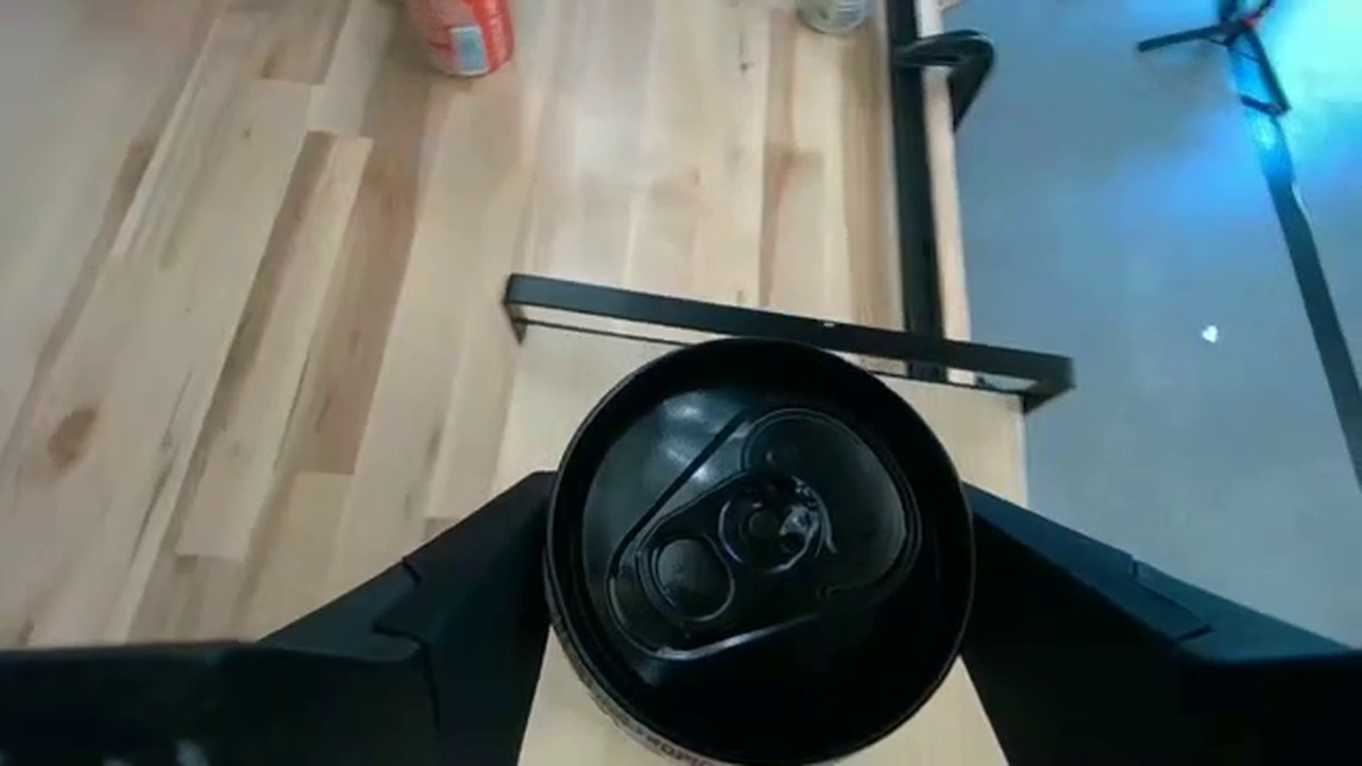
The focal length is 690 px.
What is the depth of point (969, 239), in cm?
154.6
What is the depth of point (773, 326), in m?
0.236
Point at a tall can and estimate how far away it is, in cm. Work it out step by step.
Pixel: (456, 41)
Edges: (424, 38), (513, 38)
Size in pixels = 513 - 424 = 89 px
Actual size ≈ 6.0 cm
Depth = focal length × actual size / size in pixels = 690 × 6.0 / 89 = 46.5 cm
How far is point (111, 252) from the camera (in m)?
0.417
